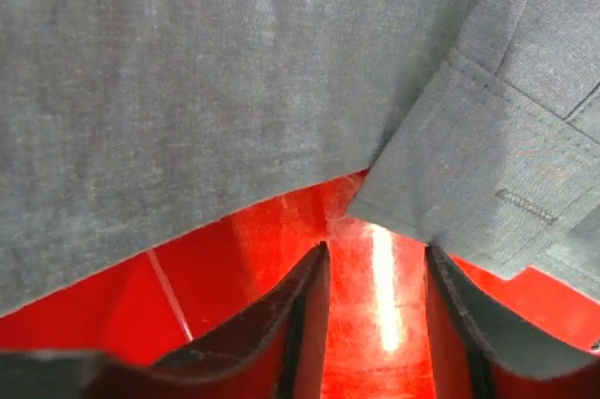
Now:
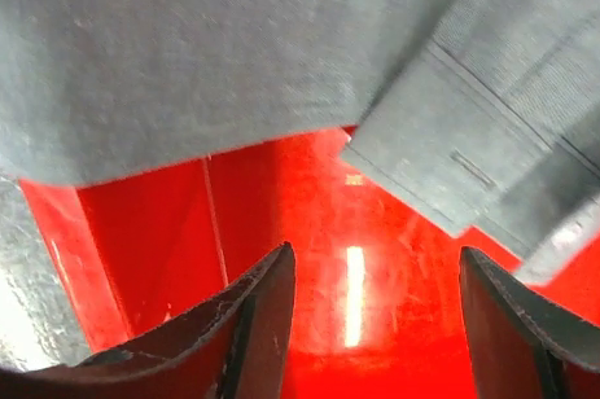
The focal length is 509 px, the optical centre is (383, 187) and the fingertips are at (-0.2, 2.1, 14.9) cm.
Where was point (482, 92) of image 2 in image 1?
[535, 112]
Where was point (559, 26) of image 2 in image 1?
out of view
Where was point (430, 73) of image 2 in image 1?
[457, 93]
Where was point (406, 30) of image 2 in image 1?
[420, 36]
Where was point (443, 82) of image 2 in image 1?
[477, 104]
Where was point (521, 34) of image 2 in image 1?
[589, 25]
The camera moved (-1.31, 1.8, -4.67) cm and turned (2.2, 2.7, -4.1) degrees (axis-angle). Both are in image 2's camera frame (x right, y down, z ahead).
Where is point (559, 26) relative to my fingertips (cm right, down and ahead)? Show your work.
Match in image 1: out of view, so can't triangulate
Estimated depth ~ 17.1 cm
Right of the camera = (x - centre x) * depth / focal length = (559 - 383) * 17.1 / 509 = 5.9 cm
Down from the camera = (y - centre y) * depth / focal length = (26 - 187) * 17.1 / 509 = -5.4 cm
Offset = (right, down, depth) - fingertips = (5.9, -5.4, 17.1) - (-0.2, 2.1, 14.9) = (6.1, -7.5, 2.2) cm
Is that point where the fingertips would close? no
